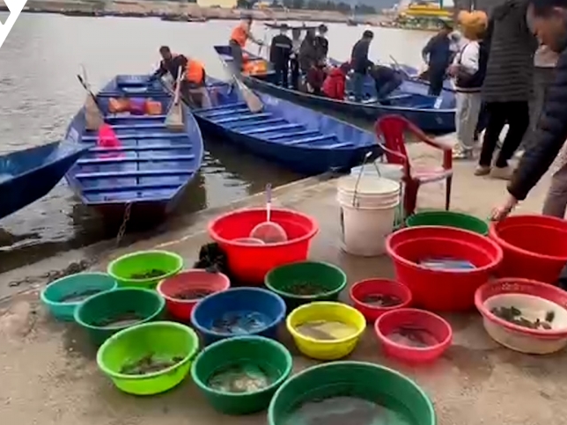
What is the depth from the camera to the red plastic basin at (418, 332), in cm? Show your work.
Edges: (374, 333), (452, 333)
Real size parallel to the image plane ≈ 37.5 cm
Size in the image = 452 - 374 = 78 px
Focal length ≈ 580 px
Distance from the camera = focal length * real size / size in the image = 580 * 37.5 / 78 = 278.8 cm
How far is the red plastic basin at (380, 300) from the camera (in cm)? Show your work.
Edges: (354, 307), (403, 284)
Real size parallel to the image plane ≈ 29.0 cm
Size in the image = sqrt((403 - 354)^2 + (307 - 284)^2) = 54 px
Distance from the camera = focal length * real size / size in the image = 580 * 29.0 / 54 = 311.5 cm
